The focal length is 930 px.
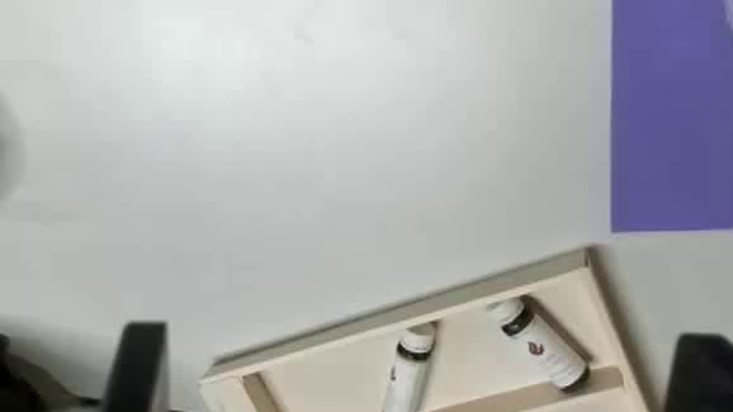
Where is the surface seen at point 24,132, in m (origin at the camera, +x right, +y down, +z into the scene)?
(-0.240, -0.052, 0.634)

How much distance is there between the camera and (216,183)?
0.63 meters

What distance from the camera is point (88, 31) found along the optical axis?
1.962ft

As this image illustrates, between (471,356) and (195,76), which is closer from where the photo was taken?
(195,76)

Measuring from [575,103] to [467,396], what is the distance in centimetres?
22.0

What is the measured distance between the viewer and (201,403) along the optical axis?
70.6cm

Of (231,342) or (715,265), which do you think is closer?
(715,265)

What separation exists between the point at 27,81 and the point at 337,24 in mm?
218

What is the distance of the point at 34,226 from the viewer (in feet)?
2.18

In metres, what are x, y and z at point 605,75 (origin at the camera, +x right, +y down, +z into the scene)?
(0.136, -0.075, 0.568)

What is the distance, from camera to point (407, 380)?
0.64 metres

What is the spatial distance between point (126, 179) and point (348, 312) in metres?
0.18

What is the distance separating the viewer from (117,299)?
0.68 m

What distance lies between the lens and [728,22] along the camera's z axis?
1.797 ft

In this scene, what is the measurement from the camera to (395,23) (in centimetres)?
57.1

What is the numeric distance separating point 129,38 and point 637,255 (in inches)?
13.82

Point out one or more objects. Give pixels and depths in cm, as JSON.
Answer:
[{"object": "purple mat", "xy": [700, 164], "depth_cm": 58.1}]

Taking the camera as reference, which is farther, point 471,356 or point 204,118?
point 471,356
